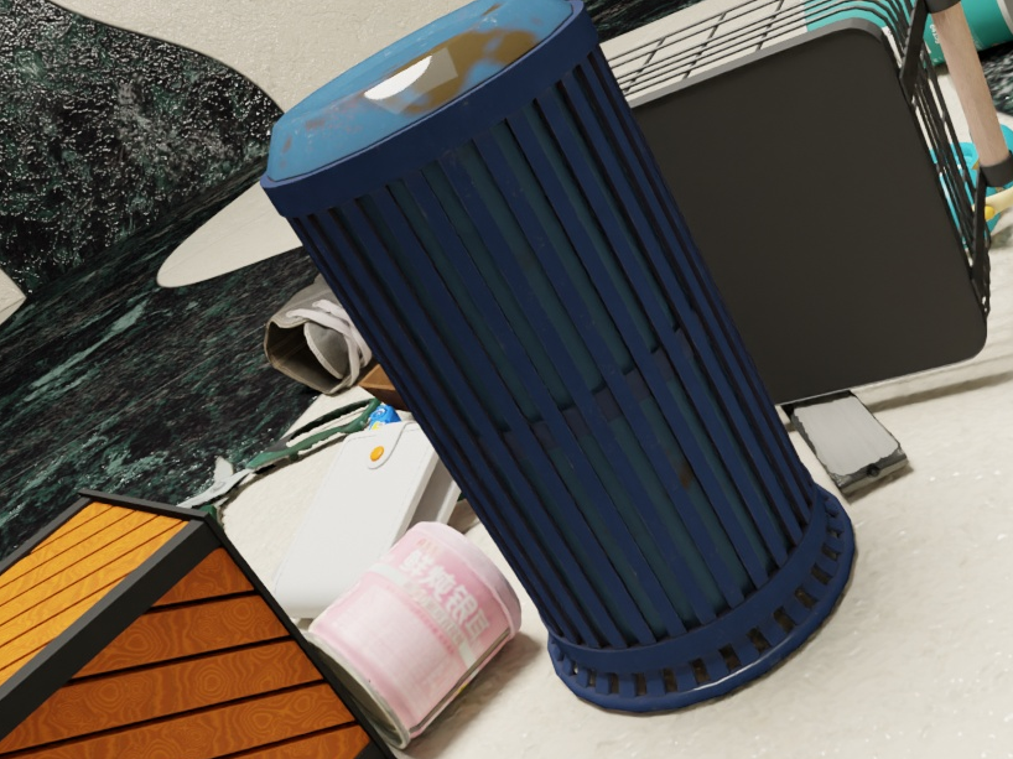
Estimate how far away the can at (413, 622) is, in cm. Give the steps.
Edges: (350, 692), (490, 559)
Actual size ≈ 8.4 cm
Size in pixels = √((490 − 350)² + (692 − 559)²) = 193 px
Focal length ≈ 1140 px
Depth = focal length × actual size / size in pixels = 1140 × 8.4 / 193 = 49.6 cm
